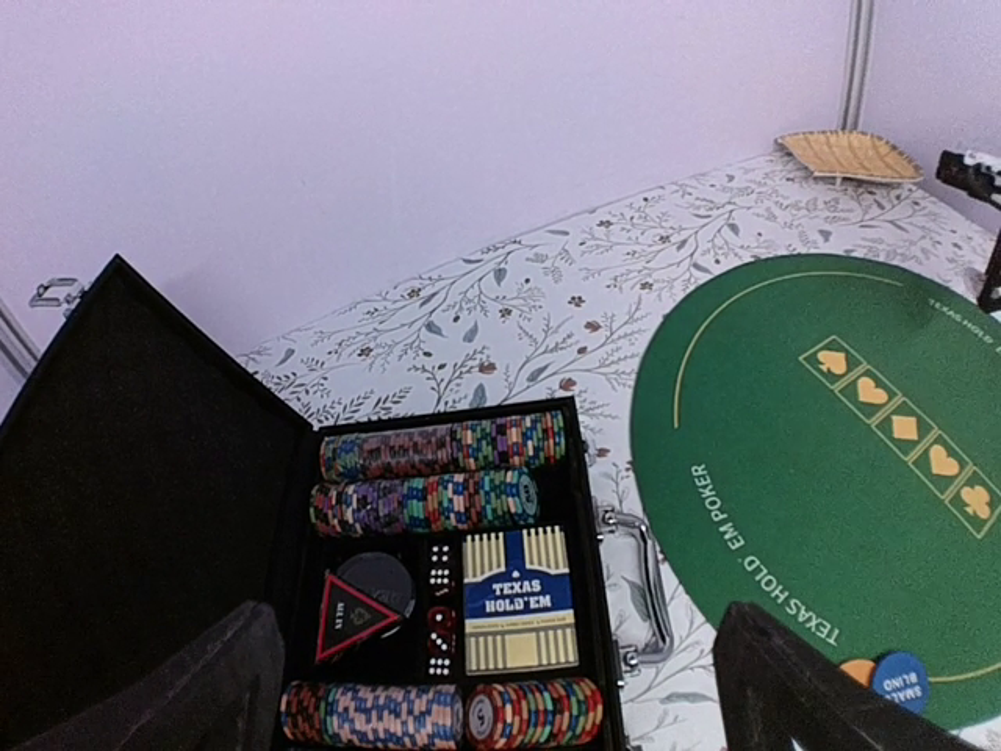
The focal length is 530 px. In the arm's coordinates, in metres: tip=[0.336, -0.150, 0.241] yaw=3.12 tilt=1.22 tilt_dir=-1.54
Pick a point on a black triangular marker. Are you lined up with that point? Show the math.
Black triangular marker: pixel (352, 617)
Going straight down, the gripper lands at: (547, 729)
Gap right in the picture: about -0.122 m
Gap up in the picture: about 0.071 m
Picture right, in the arm's axes = (cos(yaw), sin(yaw)) = (cos(3.12), sin(3.12)) = (-1.000, 0.022)
Picture up, in the arm's axes = (-sin(yaw), cos(yaw)) = (-0.022, -1.000)
Move = gap right * picture right + gap up * picture up = -0.122 * (-1.000, 0.022) + 0.071 * (-0.022, -1.000) = (0.120, -0.074) m
Target = tip + move = (0.336, -0.150) + (0.120, -0.074) = (0.456, -0.224) m
Distance to move = sqrt(0.120^2 + (-0.074)^2) = 0.141 m
Lined up (within 0.02 m)? 0.141 >= 0.02, so no
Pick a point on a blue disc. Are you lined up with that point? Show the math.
Blue disc: pixel (901, 681)
Going straight down, the gripper lands at: (547, 729)
Gap right in the picture: about 0.224 m
Gap up in the picture: about -0.011 m, after correcting for the viewing angle (in raw pixels, the point is above the landing spot)
Picture right, in the arm's axes = (cos(yaw), sin(yaw)) = (cos(3.12), sin(3.12)) = (-1.000, 0.022)
Picture up, in the arm's axes = (-sin(yaw), cos(yaw)) = (-0.022, -1.000)
Move = gap right * picture right + gap up * picture up = 0.224 * (-1.000, 0.022) + (-0.011) * (-0.022, -1.000) = (-0.224, 0.016) m
Target = tip + move = (0.336, -0.150) + (-0.224, 0.016) = (0.112, -0.134) m
Distance to move = sqrt((-0.224)^2 + 0.016^2) = 0.225 m
Lined up (within 0.02 m)? 0.225 >= 0.02, so no
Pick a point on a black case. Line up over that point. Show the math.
Black case: pixel (158, 476)
Going straight down, the gripper lands at: (547, 729)
Gap right in the picture: about -0.217 m
Gap up in the picture: about 0.113 m
Picture right, in the arm's axes = (cos(yaw), sin(yaw)) = (cos(3.12), sin(3.12)) = (-1.000, 0.022)
Picture up, in the arm's axes = (-sin(yaw), cos(yaw)) = (-0.022, -1.000)
Move = gap right * picture right + gap up * picture up = -0.217 * (-1.000, 0.022) + 0.113 * (-0.022, -1.000) = (0.215, -0.118) m
Target = tip + move = (0.336, -0.150) + (0.215, -0.118) = (0.551, -0.268) m
Distance to move = sqrt(0.215^2 + (-0.118)^2) = 0.245 m
Lined up before the move (within 0.02 m)? 0.245 >= 0.02, so no
